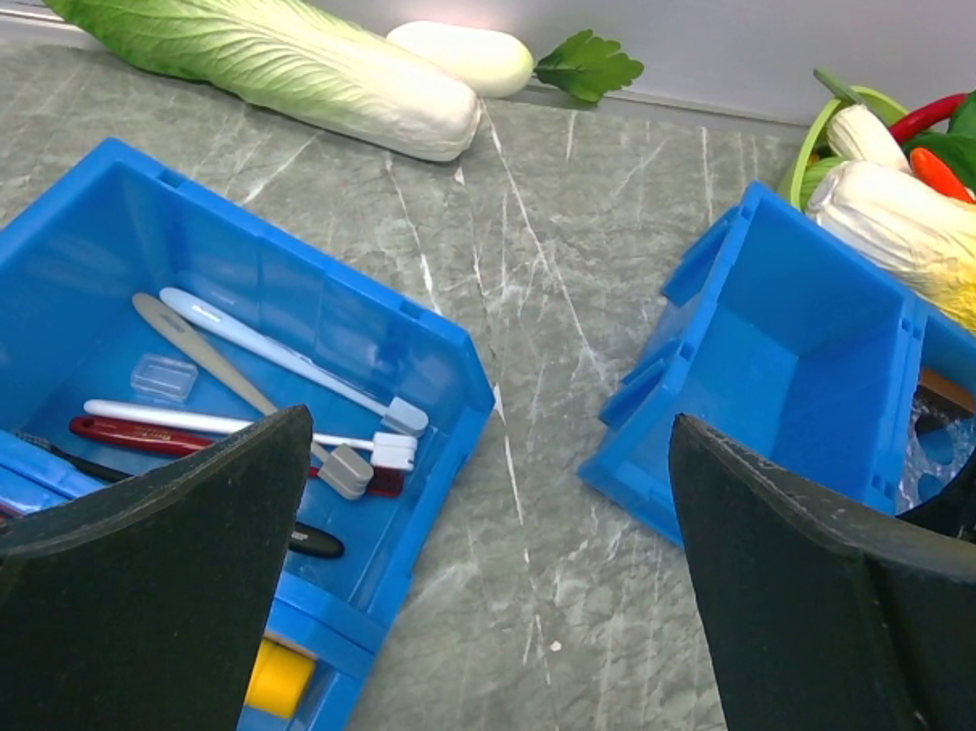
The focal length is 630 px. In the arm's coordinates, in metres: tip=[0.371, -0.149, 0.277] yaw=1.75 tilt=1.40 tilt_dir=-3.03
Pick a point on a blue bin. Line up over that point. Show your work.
Blue bin: pixel (123, 227)
Spot straight below the gripper: (353, 584)
Error right in the picture ≈ -0.152 m
Error up in the picture ≈ 0.162 m
Picture right, in the arm's axes = (cos(yaw), sin(yaw)) = (cos(1.75), sin(1.75)) = (-0.178, 0.984)
Picture up, in the arm's axes = (-sin(yaw), cos(yaw)) = (-0.984, -0.178)
Move = error right × picture right + error up × picture up = -0.152 × (-0.178, 0.984) + 0.162 × (-0.984, -0.178) = (-0.132, -0.178) m
Goal = tip + move = (0.371, -0.149) + (-0.132, -0.178) = (0.239, -0.327) m
Length of the move = √((-0.132)² + (-0.178)²) = 0.222 m
Lined up before the move (within 0.02 m)? 0.222 ≥ 0.02, so no
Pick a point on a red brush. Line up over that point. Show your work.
Red brush: pixel (140, 437)
Spot straight below the gripper: (353, 584)
Error right in the picture ≈ -0.127 m
Error up in the picture ≈ 0.068 m
Picture right, in the arm's axes = (cos(yaw), sin(yaw)) = (cos(1.75), sin(1.75)) = (-0.178, 0.984)
Picture up, in the arm's axes = (-sin(yaw), cos(yaw)) = (-0.984, -0.178)
Move = error right × picture right + error up × picture up = -0.127 × (-0.178, 0.984) + 0.068 × (-0.984, -0.178) = (-0.044, -0.137) m
Goal = tip + move = (0.371, -0.149) + (-0.044, -0.137) = (0.327, -0.286) m
Length of the move = √((-0.044)² + (-0.137)²) = 0.144 m
Lined up before the move (within 0.02 m)? 0.144 ≥ 0.02, so no
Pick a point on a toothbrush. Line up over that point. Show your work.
Toothbrush: pixel (403, 416)
Spot straight below the gripper: (353, 584)
Error right in the picture ≈ 0.016 m
Error up in the picture ≈ 0.098 m
Picture right, in the arm's axes = (cos(yaw), sin(yaw)) = (cos(1.75), sin(1.75)) = (-0.178, 0.984)
Picture up, in the arm's axes = (-sin(yaw), cos(yaw)) = (-0.984, -0.178)
Move = error right × picture right + error up × picture up = 0.016 × (-0.178, 0.984) + 0.098 × (-0.984, -0.178) = (-0.099, -0.002) m
Goal = tip + move = (0.371, -0.149) + (-0.099, -0.002) = (0.272, -0.151) m
Length of the move = √((-0.099)² + (-0.002)²) = 0.099 m
Lined up before the move (within 0.02 m)? 0.099 ≥ 0.02, so no
